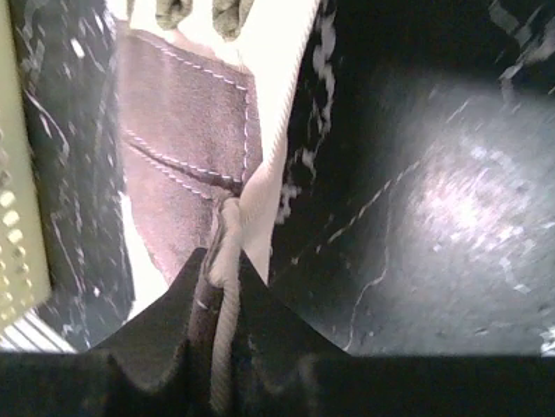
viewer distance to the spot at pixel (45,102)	0.281 metres
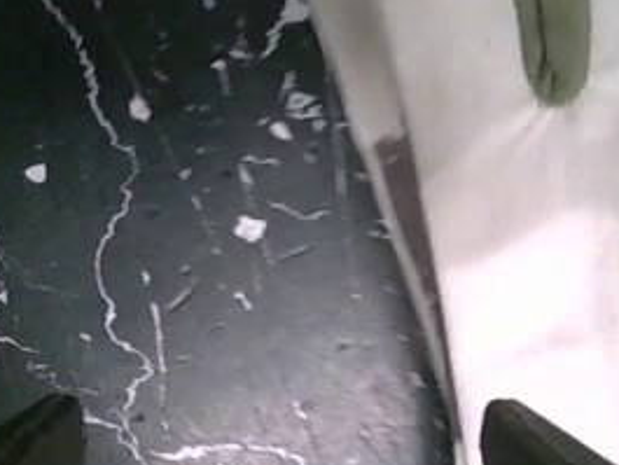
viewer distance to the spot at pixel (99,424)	0.219 metres
